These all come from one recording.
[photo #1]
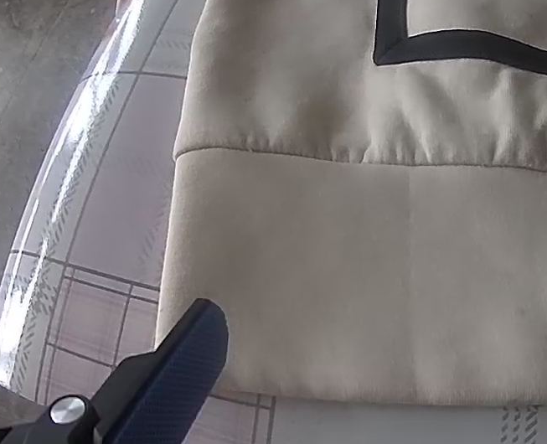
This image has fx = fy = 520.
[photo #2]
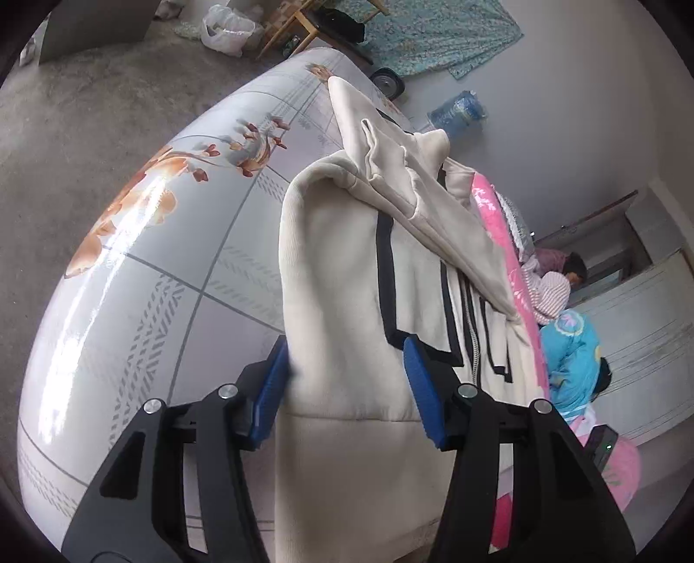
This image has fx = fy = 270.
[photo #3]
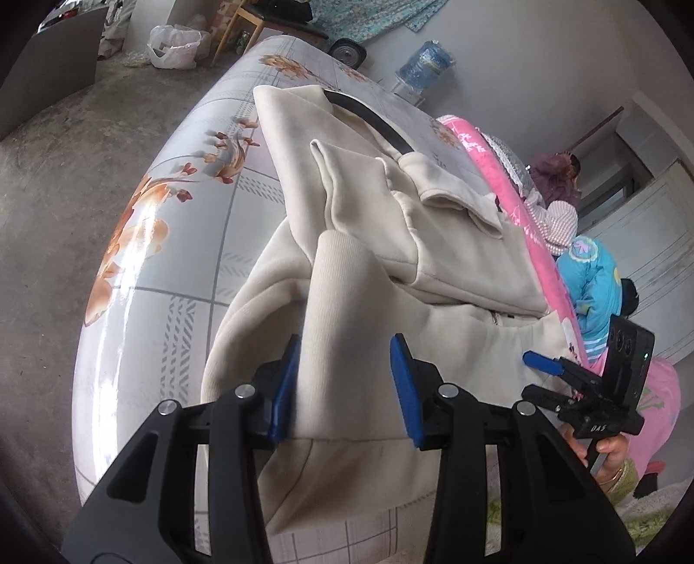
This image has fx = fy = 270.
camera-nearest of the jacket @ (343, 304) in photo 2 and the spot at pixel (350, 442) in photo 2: The spot at pixel (350, 442) in photo 2.
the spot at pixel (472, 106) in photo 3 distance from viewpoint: 177.8 centimetres.
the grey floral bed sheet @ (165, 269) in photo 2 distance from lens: 9.7 centimetres.
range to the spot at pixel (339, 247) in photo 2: 18.0 centimetres.
